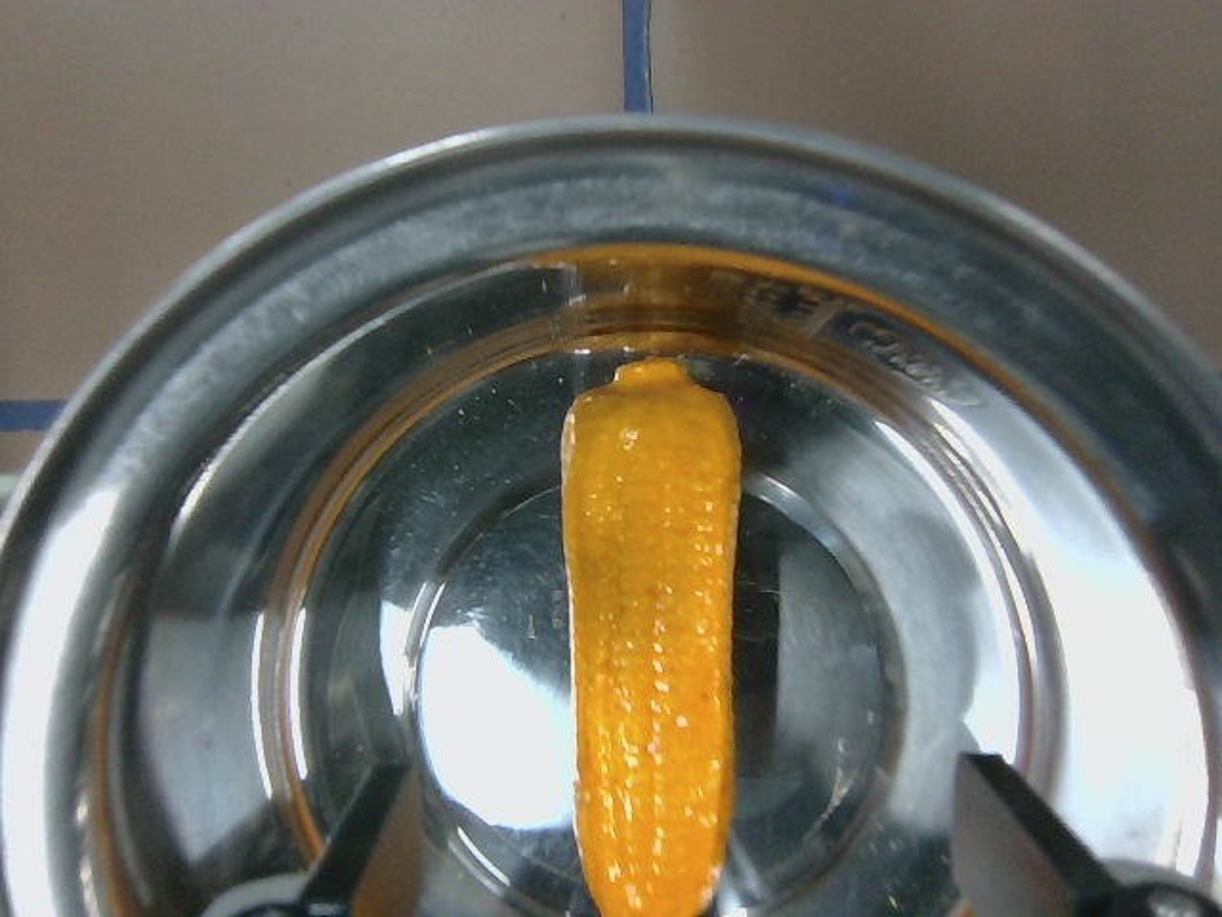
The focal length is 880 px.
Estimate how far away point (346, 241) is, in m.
0.161
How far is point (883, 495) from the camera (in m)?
0.231
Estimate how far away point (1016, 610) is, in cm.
21.4
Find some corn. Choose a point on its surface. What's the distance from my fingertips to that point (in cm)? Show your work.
Where the fingertips would meet: at (682, 784), depth ≈ 16.0 cm
Corn: at (652, 438), depth ≈ 20.6 cm
Ahead = object depth - fingertip depth = 20.6 - 16.0 = 4.6 cm
Right of the fingertips ≈ -0.4 cm
Down from the fingertips ≈ -6.3 cm
Straight-line distance = √(ahead² + right² + down²) = √(4.6² + (-0.4)² + (-6.3)²) = 7.8 cm
